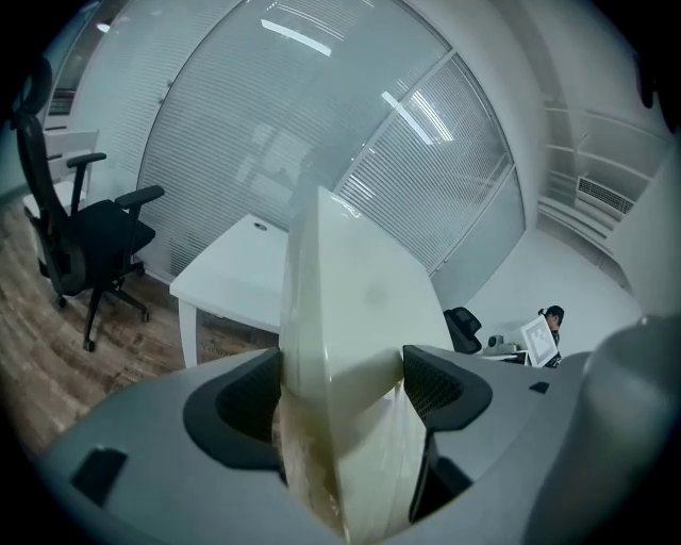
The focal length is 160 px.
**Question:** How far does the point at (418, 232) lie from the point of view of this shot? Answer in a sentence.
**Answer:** The estimated depth of the point at (418, 232) from the camera is 106.1 centimetres.

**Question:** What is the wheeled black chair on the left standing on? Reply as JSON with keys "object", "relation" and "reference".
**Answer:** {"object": "black chair", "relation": "on", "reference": "wood-look floor"}

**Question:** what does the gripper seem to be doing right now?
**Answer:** It's holding a glossy cream-coloured object between its two fingers.

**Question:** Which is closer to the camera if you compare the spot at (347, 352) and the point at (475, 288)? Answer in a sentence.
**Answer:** Between the spot at (347, 352) and the point at (475, 288), the one that comes first in depth is the spot at (347, 352).

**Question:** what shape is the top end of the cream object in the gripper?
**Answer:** pointed, like a wedge

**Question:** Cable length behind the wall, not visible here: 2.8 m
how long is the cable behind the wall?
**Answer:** The cable behind the wall is 2.8 m long.

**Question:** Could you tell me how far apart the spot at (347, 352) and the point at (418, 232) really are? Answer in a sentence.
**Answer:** A straight line from the spot at (347, 352) to the point at (418, 232) would be 117.1 centimetres long.

